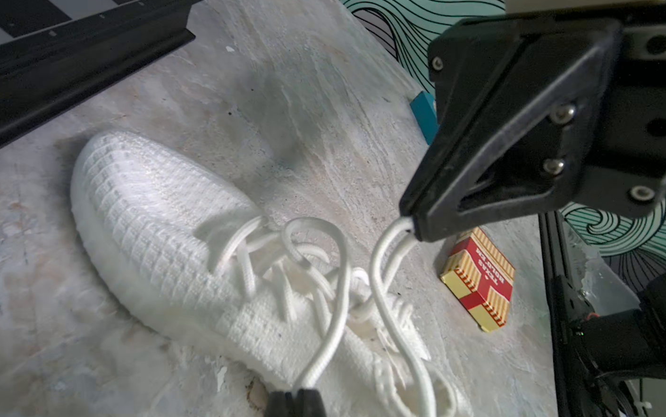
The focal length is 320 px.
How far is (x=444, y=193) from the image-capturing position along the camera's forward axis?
118 millimetres

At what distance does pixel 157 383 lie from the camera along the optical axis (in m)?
0.139

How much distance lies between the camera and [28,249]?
5.23 inches

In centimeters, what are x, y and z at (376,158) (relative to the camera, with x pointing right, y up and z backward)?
(4.6, 5.0, -36.4)

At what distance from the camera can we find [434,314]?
290 millimetres

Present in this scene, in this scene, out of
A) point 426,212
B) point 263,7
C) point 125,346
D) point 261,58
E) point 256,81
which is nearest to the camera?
point 426,212

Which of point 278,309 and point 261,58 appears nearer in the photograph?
point 278,309

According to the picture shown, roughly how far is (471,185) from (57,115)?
0.713ft

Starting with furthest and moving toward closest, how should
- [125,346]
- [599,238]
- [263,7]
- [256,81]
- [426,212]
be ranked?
1. [599,238]
2. [263,7]
3. [256,81]
4. [125,346]
5. [426,212]

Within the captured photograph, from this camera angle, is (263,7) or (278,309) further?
(263,7)

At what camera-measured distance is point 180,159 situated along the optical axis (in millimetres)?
170

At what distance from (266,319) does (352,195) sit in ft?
0.612

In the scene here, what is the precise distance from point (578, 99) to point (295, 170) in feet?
0.625

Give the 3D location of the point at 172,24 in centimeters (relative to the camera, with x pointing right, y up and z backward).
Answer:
(-12.7, 13.5, -24.4)

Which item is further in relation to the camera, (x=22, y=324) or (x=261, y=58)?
(x=261, y=58)

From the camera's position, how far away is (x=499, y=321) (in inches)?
12.23

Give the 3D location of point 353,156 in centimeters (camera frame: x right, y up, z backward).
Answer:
(1.9, 4.9, -34.0)

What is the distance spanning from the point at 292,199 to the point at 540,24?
173mm

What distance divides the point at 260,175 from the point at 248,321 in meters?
0.138

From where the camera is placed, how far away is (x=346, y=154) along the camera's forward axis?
334 millimetres

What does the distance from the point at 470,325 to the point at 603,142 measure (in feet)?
0.703

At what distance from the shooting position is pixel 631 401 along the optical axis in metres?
0.392

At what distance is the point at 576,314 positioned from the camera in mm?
439
